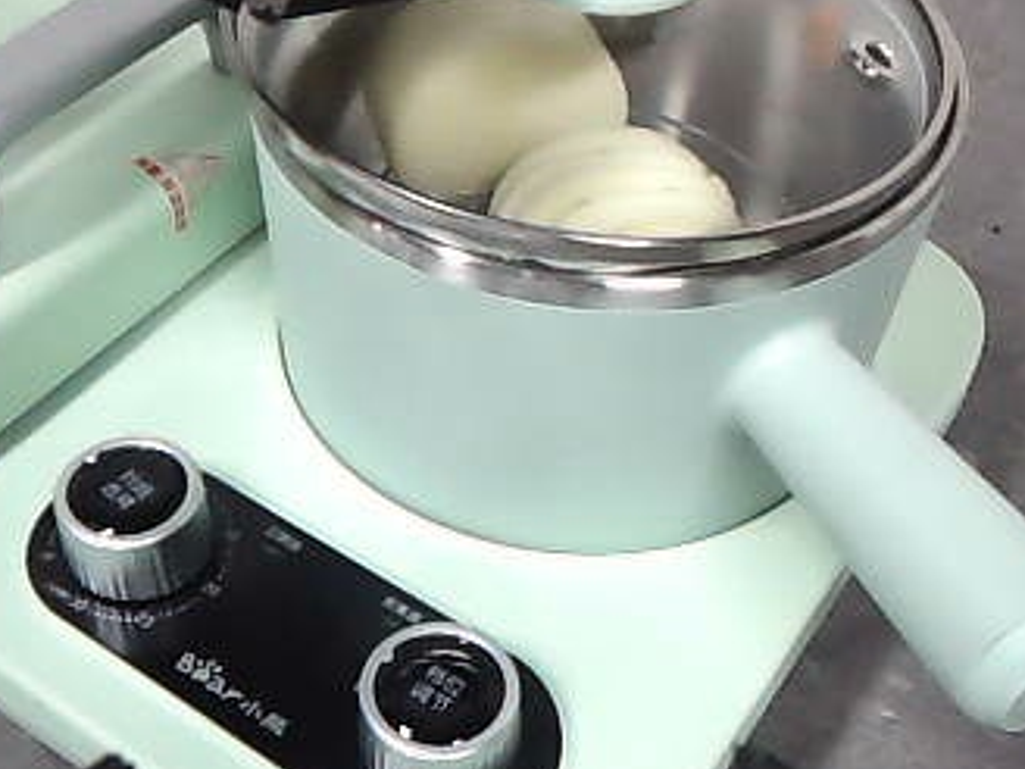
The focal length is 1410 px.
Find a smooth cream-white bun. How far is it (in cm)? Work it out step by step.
Pixel: (485, 73)
Edge pixels: (379, 131), (592, 25)
Size in pixels = √((592 − 379)² + (131 − 25)²) = 238 px
Real size ≈ 5.8 cm
Depth = focal length × real size / size in pixels = 1410 × 5.8 / 238 = 34.4 cm
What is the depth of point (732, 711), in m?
0.299
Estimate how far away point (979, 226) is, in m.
0.489
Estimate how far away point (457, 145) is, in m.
0.345
